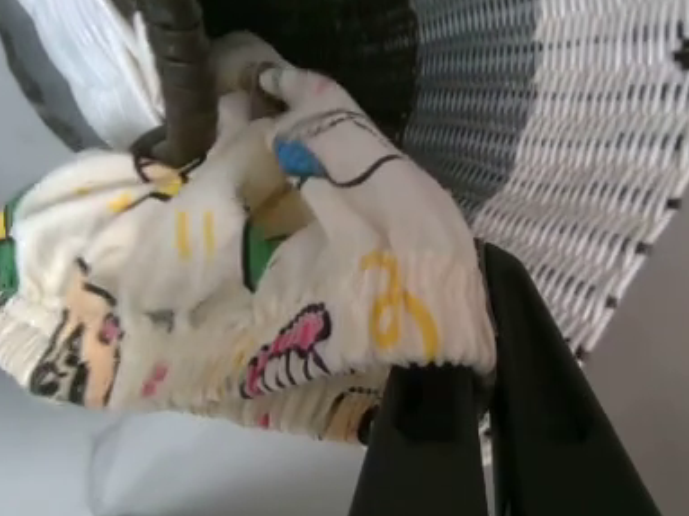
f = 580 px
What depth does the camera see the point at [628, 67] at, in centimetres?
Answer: Approximately 34.3cm
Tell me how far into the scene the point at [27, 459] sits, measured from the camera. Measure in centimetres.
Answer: Approximately 61.4cm
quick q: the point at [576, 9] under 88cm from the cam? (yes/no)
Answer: Yes
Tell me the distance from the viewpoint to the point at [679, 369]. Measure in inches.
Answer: Approximately 32.1in
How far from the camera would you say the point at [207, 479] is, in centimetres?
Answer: Approximately 70.1cm
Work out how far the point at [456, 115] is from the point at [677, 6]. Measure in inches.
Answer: Approximately 8.0in
